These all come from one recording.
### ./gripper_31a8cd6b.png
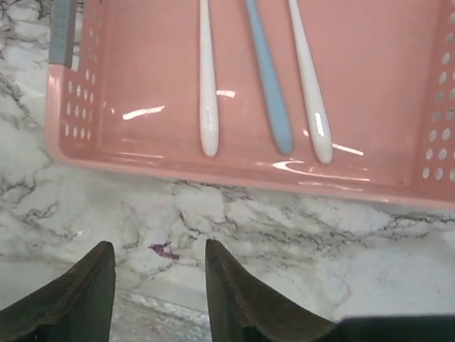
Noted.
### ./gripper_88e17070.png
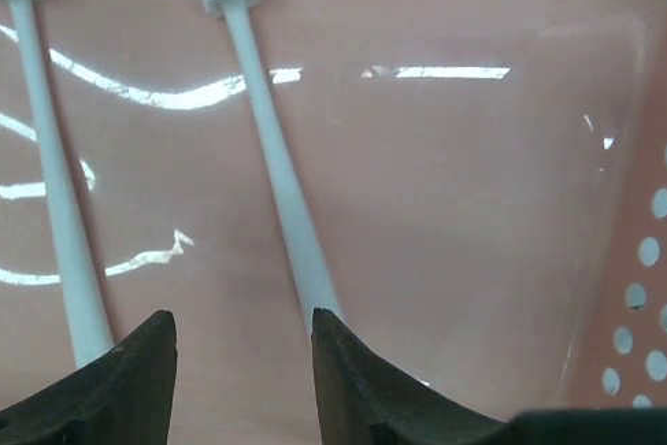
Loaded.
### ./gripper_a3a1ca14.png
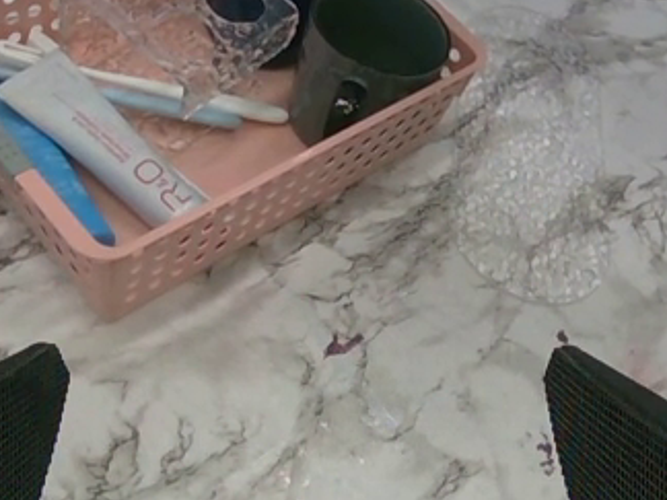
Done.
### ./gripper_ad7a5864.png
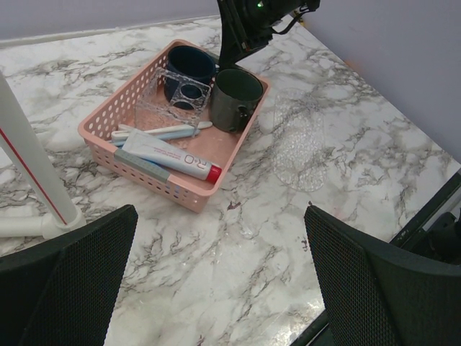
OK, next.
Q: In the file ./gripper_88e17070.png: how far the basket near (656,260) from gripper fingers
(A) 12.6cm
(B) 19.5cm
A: A
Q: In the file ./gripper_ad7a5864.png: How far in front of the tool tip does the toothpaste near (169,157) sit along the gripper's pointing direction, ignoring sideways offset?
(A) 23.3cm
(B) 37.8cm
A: A
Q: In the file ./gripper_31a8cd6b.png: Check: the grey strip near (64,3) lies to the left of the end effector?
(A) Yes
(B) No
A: A
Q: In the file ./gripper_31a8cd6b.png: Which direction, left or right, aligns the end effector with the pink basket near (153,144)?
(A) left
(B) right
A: A
